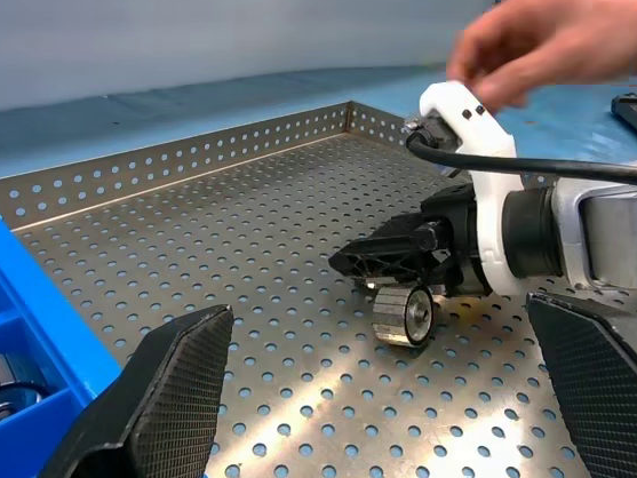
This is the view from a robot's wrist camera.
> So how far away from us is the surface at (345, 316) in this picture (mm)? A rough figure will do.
Approx. 294 millimeters
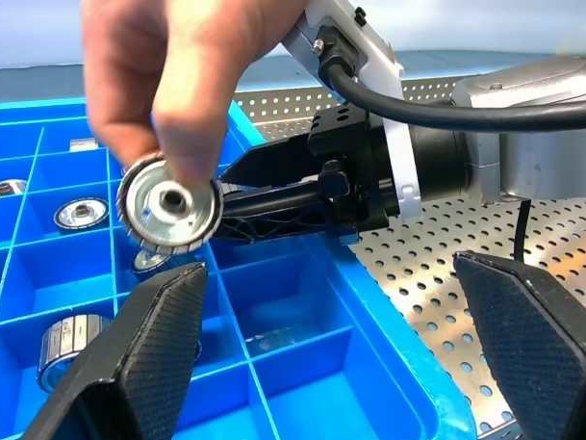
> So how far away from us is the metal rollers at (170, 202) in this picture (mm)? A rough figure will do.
Approx. 140 millimeters
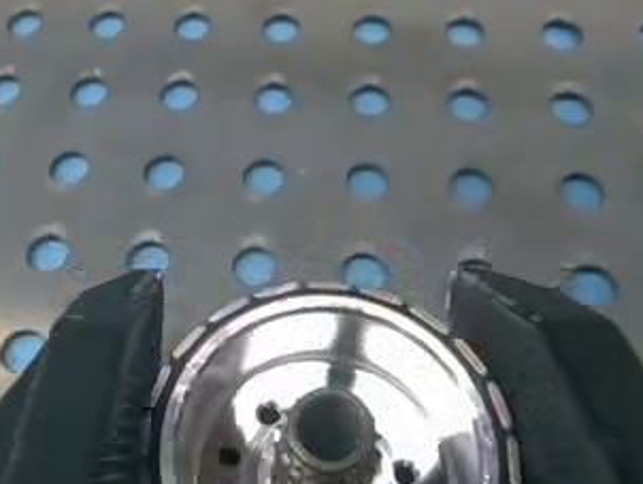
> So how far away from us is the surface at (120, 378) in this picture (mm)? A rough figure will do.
Approx. 77 millimeters
